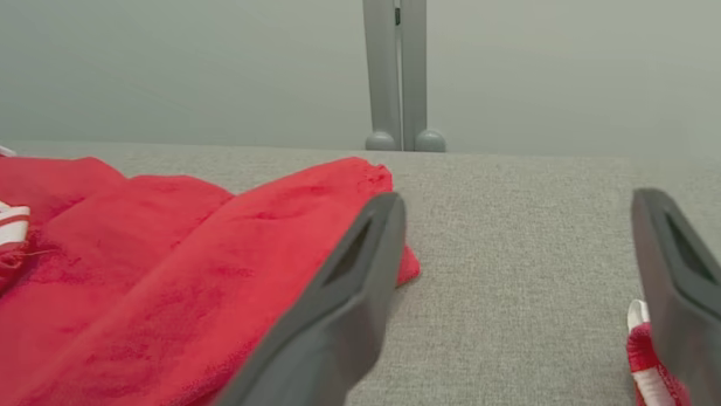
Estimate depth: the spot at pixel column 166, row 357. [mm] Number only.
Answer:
253
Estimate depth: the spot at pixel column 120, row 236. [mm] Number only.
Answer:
310
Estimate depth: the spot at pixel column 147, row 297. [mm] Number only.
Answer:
264
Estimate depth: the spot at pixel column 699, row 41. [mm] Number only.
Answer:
640
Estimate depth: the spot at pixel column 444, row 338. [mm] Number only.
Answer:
288
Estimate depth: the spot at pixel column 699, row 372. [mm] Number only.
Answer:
70
